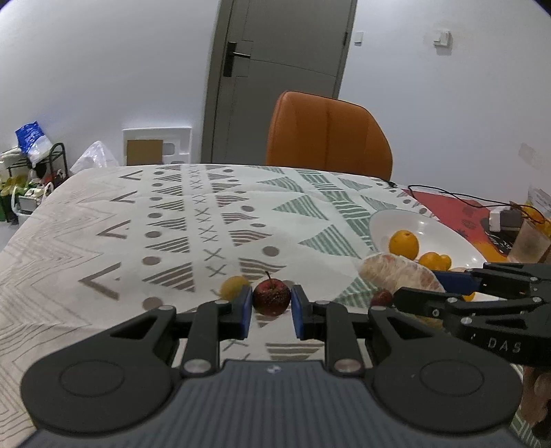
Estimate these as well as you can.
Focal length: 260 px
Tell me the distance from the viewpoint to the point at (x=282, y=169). 20.2 in
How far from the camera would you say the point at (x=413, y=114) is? 40.1 in
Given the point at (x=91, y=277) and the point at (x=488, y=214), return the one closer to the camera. the point at (x=91, y=277)
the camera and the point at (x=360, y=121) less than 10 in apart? no
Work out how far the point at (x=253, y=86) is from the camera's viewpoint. 57.2 in
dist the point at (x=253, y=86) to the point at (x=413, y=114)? 38.6 in
